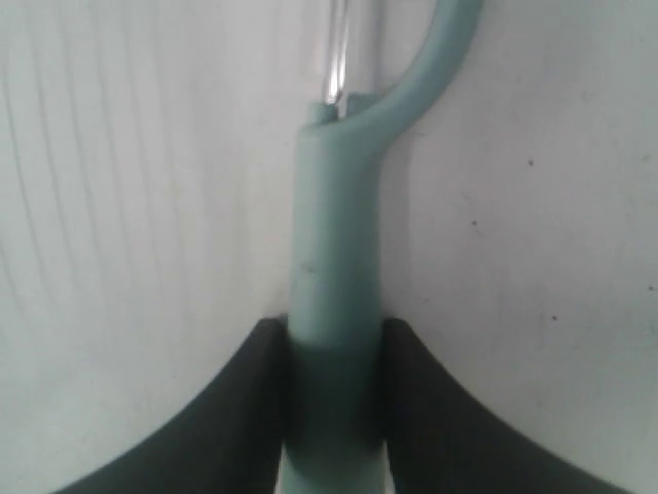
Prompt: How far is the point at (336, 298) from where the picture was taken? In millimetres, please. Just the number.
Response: 108

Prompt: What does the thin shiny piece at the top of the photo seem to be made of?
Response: Metal

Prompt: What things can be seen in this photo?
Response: A handled tool, dark gripper fingers, a pale speckled surface

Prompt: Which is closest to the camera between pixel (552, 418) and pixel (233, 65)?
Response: pixel (233, 65)

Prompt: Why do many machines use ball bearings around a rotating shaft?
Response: Ball bearings reduce friction so the shaft can turn smoothly with less wear.

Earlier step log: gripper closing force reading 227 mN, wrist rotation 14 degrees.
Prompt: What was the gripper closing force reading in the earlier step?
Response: 227 mN

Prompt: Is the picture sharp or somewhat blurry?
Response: It is somewhat blurry, with soft edges, especially near the bottom.

